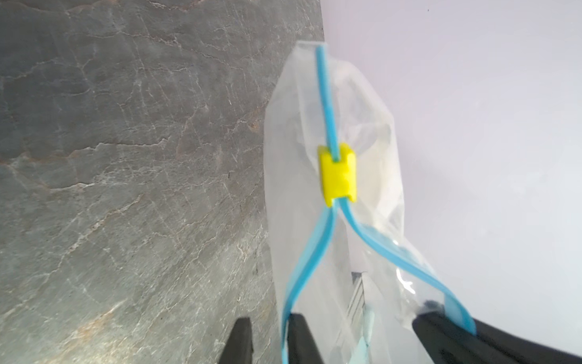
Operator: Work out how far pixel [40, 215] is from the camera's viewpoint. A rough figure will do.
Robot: 14 centimeters
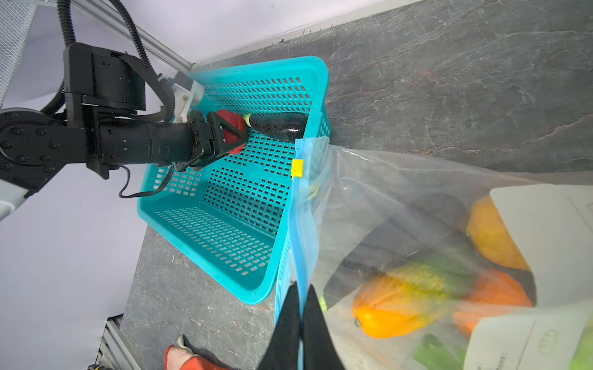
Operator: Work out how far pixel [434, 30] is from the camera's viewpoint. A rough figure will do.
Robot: 27 centimeters
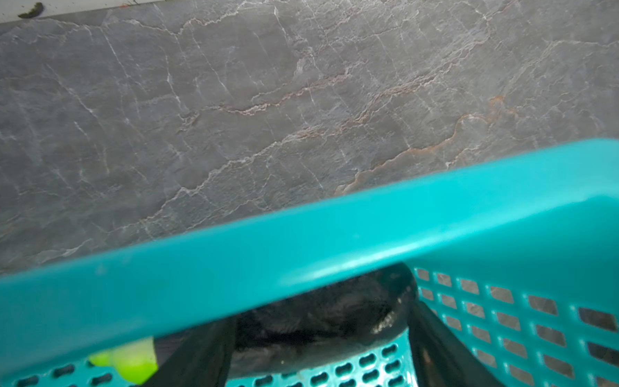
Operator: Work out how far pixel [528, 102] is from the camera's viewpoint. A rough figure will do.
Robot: 18 centimeters
